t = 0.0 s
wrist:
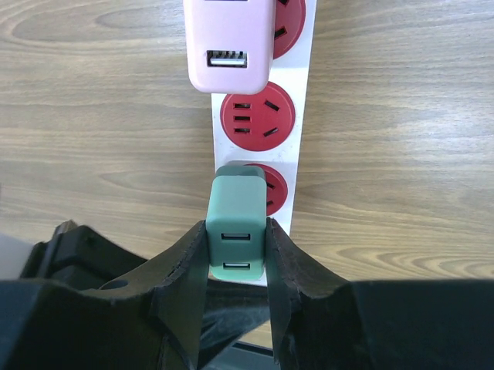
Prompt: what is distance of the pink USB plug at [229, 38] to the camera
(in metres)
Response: 0.085

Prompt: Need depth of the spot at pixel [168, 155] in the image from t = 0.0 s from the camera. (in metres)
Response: 0.291

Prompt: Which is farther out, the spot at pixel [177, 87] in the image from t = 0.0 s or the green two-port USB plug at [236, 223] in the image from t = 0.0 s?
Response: spot at pixel [177, 87] in the image from t = 0.0 s

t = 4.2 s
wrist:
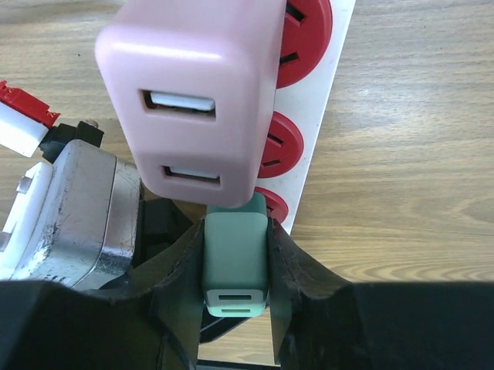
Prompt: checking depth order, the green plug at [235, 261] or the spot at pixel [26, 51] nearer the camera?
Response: green plug at [235, 261]

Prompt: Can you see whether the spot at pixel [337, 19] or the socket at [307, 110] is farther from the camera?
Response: socket at [307, 110]

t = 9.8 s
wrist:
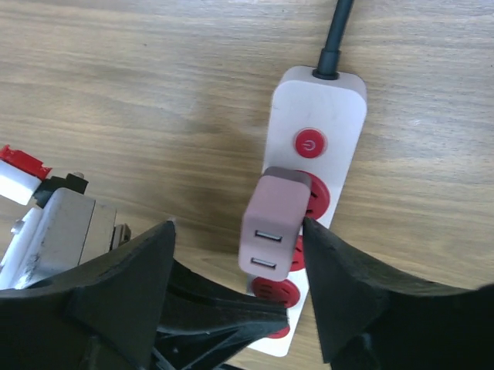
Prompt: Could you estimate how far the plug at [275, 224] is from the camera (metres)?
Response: 0.140

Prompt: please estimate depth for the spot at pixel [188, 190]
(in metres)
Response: 0.238

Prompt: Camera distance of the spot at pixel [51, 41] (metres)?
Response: 0.198

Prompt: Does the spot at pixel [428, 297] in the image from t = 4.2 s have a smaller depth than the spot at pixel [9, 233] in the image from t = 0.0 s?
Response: Yes.

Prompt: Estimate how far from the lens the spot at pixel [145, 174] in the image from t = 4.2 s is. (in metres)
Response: 0.081

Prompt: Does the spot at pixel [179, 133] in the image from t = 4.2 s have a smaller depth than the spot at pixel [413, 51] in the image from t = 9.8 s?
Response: Yes.

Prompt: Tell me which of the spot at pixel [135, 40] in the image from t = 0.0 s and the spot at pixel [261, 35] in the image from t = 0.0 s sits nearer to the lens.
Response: spot at pixel [261, 35] in the image from t = 0.0 s

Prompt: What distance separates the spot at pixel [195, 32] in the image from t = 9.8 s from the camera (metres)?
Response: 0.170

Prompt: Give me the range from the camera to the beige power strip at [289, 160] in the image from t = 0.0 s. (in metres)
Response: 0.156

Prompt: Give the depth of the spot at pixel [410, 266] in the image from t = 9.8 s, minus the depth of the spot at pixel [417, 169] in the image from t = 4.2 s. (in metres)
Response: 0.029

